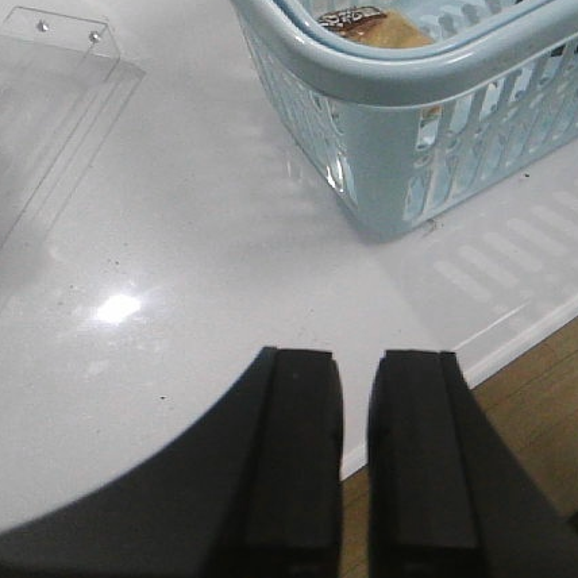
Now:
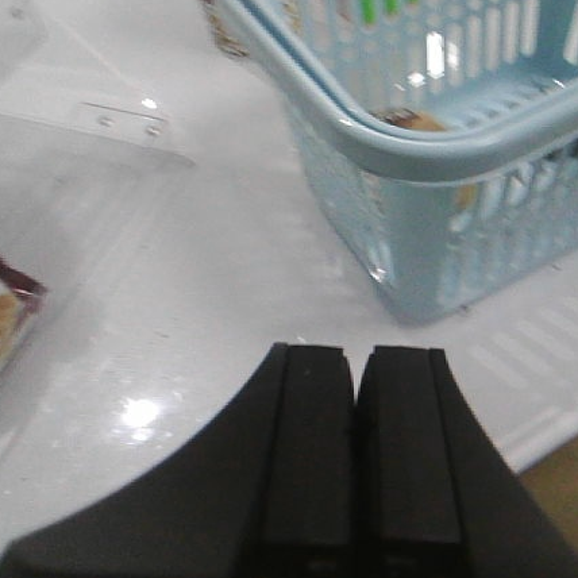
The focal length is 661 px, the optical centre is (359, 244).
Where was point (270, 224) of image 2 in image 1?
[225, 136]
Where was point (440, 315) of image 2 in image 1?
[407, 231]
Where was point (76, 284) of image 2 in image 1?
[19, 208]
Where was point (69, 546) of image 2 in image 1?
on the gripper
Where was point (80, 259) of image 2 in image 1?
[20, 181]
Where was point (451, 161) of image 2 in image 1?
[417, 85]
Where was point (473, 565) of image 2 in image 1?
on the gripper
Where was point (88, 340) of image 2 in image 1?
[38, 270]
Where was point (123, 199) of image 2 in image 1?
[61, 111]
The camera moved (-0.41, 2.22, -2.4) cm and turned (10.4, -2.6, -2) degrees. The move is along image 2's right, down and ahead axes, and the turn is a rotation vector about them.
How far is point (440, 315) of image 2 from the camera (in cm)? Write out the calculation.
Same point in image 1: (407, 231)
Lens distortion: small
Corrected for the turn = (407, 231) rotated by (-10.4, 2.6, 2) degrees = (437, 354)
Disparity in y = 354 - 315 = 39 px
Pixels from centre = 354 - 244 = 110 px
Depth = (focal length · move down - pixels from centre · move ahead) / disparity = (661 · 2.22 - 110 · (-2.4)) / 39 = (1467.42 - (-264)) / 39 = 1731.42 / 39 = 44.4 cm
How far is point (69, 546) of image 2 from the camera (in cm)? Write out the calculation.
Same point in image 1: it moves with the camera, so can't triangulate
Estimated depth ≈ 6.2 cm
